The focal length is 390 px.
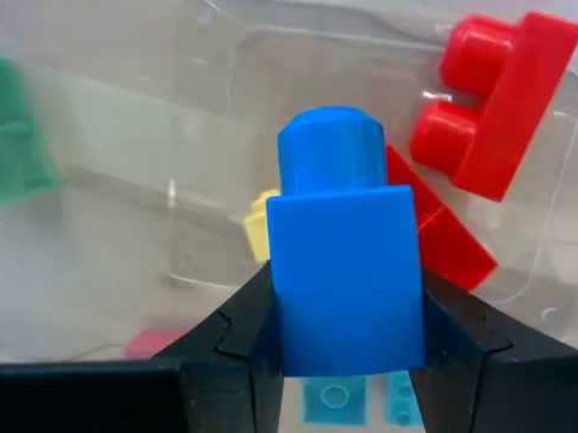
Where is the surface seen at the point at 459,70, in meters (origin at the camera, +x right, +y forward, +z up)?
(0.064, 0.144, 0.055)

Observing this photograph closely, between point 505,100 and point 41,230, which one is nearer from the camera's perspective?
point 505,100

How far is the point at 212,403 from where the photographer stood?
4.5 cm

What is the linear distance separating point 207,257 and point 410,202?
0.141 meters

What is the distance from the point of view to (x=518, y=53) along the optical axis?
0.129m

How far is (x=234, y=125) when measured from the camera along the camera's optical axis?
18.5 centimetres

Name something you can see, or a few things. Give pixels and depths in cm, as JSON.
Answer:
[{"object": "red block", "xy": [503, 88], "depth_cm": 13.3}, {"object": "blue block", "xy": [347, 241], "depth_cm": 8.3}]

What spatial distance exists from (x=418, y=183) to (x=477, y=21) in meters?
0.062

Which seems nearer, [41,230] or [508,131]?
[508,131]

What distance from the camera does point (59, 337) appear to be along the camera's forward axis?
0.768ft

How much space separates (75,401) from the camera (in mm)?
36

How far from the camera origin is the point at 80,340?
0.762 ft

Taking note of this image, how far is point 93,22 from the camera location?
183 millimetres

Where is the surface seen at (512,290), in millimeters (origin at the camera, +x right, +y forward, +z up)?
(109, 183, -36)

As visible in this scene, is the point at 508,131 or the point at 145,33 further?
the point at 145,33

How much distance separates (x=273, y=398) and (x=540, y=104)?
5.06 inches

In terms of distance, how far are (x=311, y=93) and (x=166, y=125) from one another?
0.232 ft

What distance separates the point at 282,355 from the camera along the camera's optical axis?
84 millimetres
